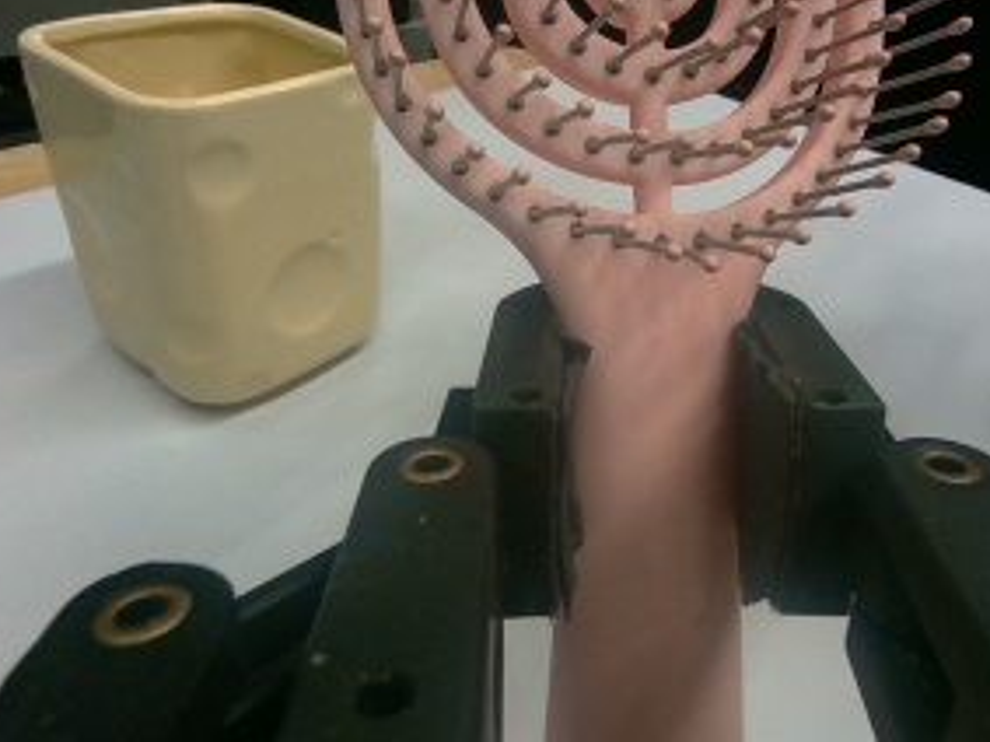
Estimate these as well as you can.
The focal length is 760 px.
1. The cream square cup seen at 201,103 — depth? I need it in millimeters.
Depth: 195 mm.
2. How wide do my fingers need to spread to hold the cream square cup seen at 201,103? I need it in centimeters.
That'd be about 9.9 cm.
